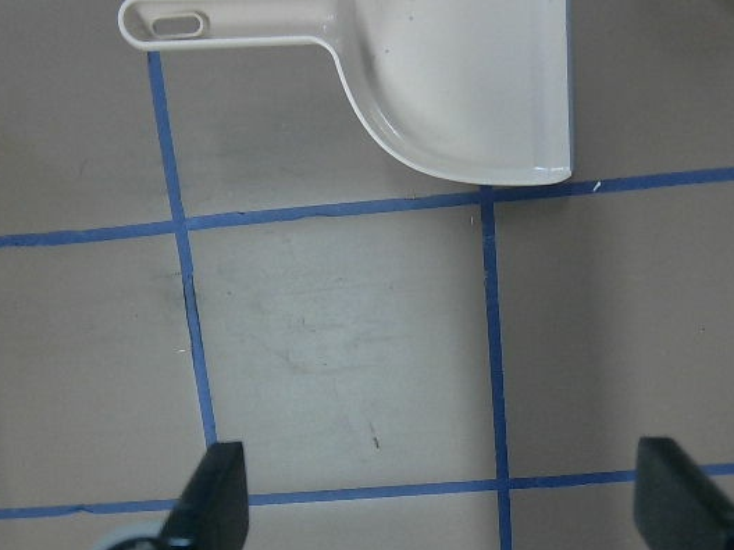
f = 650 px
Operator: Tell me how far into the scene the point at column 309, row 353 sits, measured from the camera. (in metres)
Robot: 0.524
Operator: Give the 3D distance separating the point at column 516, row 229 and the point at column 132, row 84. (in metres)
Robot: 0.309
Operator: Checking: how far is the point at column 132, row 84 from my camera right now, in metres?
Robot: 0.498
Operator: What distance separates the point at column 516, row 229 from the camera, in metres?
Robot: 0.493
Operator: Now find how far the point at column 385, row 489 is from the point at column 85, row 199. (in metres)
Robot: 0.335
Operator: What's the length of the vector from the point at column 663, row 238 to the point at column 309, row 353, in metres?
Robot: 0.289
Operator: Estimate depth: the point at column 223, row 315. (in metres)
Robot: 0.524
